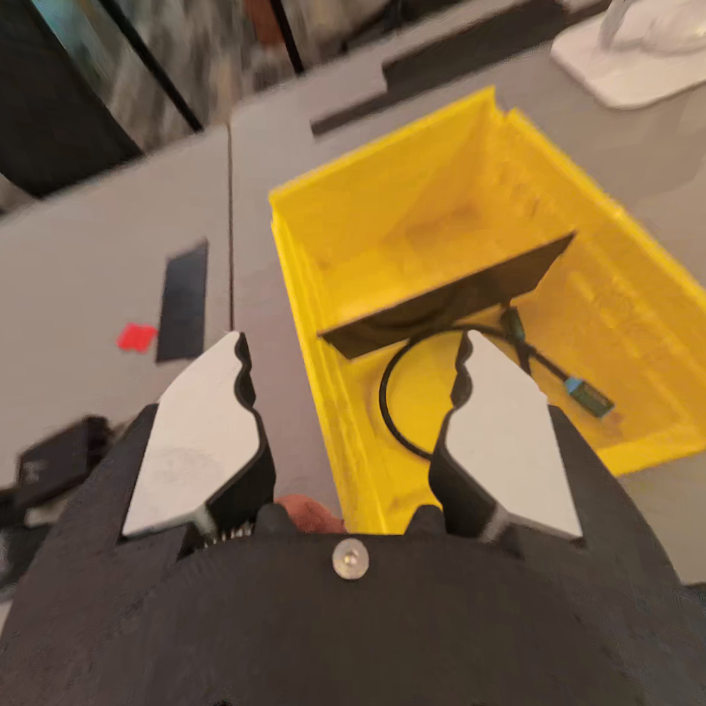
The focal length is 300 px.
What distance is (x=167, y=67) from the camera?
2400mm

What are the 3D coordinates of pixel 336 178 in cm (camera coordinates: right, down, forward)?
(-1.5, -15.5, 26.4)

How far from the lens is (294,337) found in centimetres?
33.0

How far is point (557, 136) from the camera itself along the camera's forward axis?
0.333 metres

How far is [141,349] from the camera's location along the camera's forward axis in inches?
15.67

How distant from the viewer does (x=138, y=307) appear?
1.410 ft

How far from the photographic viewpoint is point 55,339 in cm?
44.9

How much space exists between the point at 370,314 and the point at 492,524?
170mm

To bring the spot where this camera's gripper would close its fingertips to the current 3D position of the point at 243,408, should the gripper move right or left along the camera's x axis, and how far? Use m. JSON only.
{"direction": "left", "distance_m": 0.031}

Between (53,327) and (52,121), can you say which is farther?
(52,121)

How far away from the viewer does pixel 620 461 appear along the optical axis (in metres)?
0.175

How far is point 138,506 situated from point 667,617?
9.4 centimetres

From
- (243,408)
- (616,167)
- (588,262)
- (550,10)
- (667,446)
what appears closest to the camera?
(243,408)

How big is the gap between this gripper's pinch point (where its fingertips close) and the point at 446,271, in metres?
0.204

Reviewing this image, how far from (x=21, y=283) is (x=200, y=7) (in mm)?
3824

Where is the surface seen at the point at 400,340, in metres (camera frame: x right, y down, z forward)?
(0.044, -0.012, 0.275)

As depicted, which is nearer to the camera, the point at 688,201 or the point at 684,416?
the point at 684,416

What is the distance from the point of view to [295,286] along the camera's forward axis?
228 millimetres

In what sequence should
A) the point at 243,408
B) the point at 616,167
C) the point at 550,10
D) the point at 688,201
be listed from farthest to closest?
the point at 550,10 > the point at 616,167 > the point at 688,201 > the point at 243,408

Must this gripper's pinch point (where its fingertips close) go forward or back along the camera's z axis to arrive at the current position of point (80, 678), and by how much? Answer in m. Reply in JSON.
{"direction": "back", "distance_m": 0.105}

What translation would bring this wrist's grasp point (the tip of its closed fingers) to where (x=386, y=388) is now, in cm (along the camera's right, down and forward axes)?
(3.0, 4.2, 12.0)

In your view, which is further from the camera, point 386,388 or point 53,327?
point 53,327

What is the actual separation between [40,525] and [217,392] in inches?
15.72

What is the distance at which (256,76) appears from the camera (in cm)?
197.2

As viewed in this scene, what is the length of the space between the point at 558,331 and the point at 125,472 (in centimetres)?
29.4

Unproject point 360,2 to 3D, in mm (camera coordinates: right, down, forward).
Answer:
(50, -2337, 1974)

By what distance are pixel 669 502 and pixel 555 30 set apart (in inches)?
22.41
